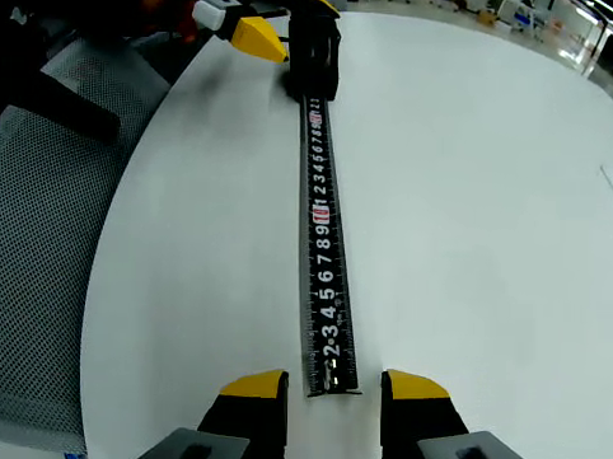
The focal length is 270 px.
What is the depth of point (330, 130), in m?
0.21
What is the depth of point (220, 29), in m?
0.14
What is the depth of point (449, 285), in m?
0.16
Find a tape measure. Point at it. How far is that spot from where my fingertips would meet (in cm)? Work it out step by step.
Where the fingertips would meet: at (342, 362), depth ~ 12.5 cm
Tape measure: at (330, 363), depth ~ 12.4 cm
Ahead = object depth - fingertip depth = 12.4 - 12.5 = -0.1 cm
Right of the fingertips ~ -0.6 cm
Down from the fingertips ~ 0.0 cm
Total distance = sqrt(ahead**2 + right**2 + down**2) = sqrt((-0.1)**2 + (-0.6)**2 + 0.0**2) = 0.6 cm
